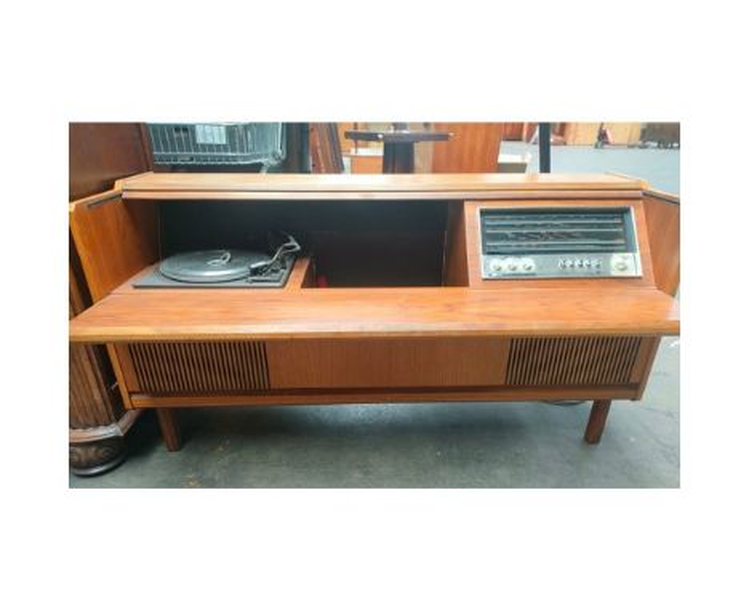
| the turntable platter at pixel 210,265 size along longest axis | 0.28 m |
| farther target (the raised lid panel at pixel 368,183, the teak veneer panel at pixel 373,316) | the raised lid panel |
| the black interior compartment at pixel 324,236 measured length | 0.87 m |
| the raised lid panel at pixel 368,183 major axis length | 1.28 m |
